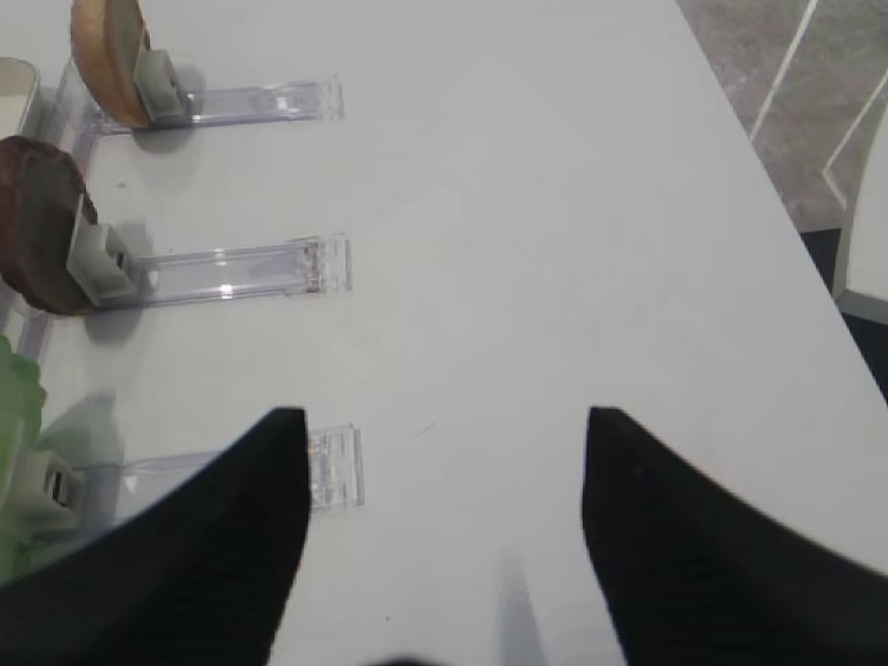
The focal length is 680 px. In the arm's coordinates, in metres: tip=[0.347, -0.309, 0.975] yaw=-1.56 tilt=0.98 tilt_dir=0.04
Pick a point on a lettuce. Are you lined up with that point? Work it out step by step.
Lettuce: at (17, 415)
Where the gripper would land if it went straight down: (456, 637)
Gap right in the picture ≈ -0.185 m
Gap up in the picture ≈ 0.078 m
Picture right, in the arm's axes = (cos(yaw), sin(yaw)) = (cos(-1.56), sin(-1.56)) = (0.011, -1.000)
Picture up, in the arm's axes = (-sin(yaw), cos(yaw)) = (1.000, 0.011)
Move = gap right * picture right + gap up * picture up = -0.185 * (0.011, -1.000) + 0.078 * (1.000, 0.011) = (0.076, 0.186) m
Target = tip + move = (0.347, -0.309) + (0.076, 0.186) = (0.423, -0.123) m
Length of the move = sqrt(0.076^2 + 0.186^2) = 0.201 m
Lined up (within 0.02 m)? 0.201 >= 0.02, so no
